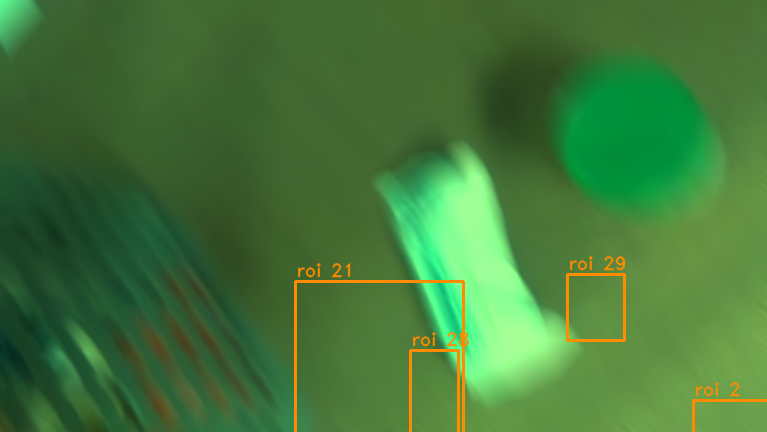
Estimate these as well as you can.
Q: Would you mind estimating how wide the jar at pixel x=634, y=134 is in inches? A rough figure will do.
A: 3 inches.
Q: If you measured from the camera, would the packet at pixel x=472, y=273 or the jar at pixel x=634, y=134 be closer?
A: The jar.
